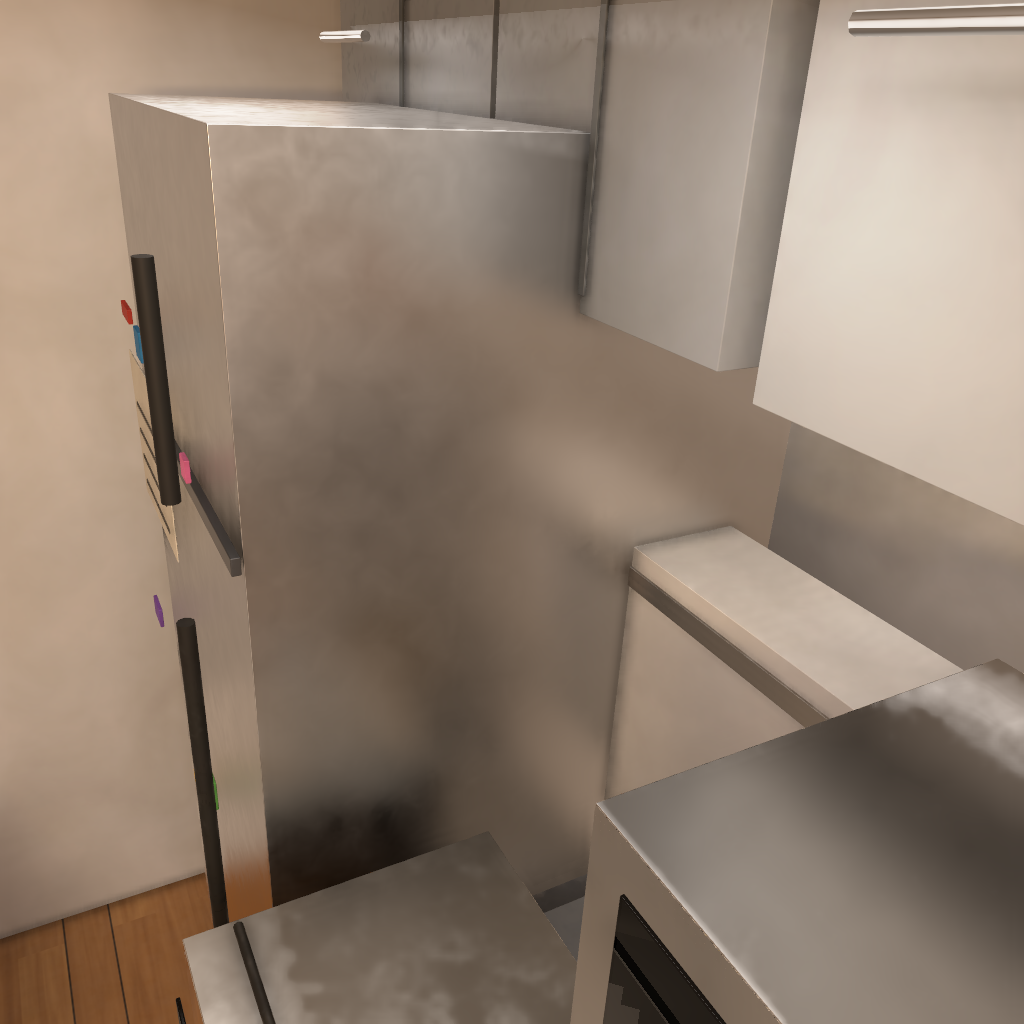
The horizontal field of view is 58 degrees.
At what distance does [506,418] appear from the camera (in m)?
1.45

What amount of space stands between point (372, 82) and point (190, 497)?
100.3 cm

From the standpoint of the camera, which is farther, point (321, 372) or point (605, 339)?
point (605, 339)

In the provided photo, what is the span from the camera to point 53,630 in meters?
2.50

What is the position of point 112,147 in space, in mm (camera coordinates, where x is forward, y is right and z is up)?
(2118, -916, 835)

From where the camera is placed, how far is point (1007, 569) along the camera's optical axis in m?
1.96

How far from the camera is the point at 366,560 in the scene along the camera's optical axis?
1429 millimetres

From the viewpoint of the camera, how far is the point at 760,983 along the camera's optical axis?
2.353ft

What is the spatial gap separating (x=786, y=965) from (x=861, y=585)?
5.685 ft

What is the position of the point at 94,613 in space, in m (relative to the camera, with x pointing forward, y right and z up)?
(2.540, -1.148, -0.279)

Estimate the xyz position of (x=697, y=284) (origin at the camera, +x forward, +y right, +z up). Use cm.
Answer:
(117.9, 23.7, 29.0)

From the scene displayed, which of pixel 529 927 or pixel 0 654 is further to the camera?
pixel 0 654

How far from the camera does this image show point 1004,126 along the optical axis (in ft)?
2.61

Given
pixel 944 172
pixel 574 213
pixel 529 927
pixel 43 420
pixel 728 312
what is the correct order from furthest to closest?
1. pixel 43 420
2. pixel 529 927
3. pixel 574 213
4. pixel 728 312
5. pixel 944 172

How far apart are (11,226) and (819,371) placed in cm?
187.9

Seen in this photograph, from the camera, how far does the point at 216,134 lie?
109.2 centimetres

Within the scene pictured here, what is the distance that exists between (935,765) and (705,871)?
31.1 cm

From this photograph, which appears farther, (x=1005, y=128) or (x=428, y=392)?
(x=428, y=392)

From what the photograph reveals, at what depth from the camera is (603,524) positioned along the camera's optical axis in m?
1.63

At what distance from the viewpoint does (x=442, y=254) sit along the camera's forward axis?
1.29 meters

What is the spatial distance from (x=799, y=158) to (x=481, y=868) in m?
1.21

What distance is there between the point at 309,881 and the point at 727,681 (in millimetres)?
817

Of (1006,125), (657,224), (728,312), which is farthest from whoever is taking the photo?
(657,224)
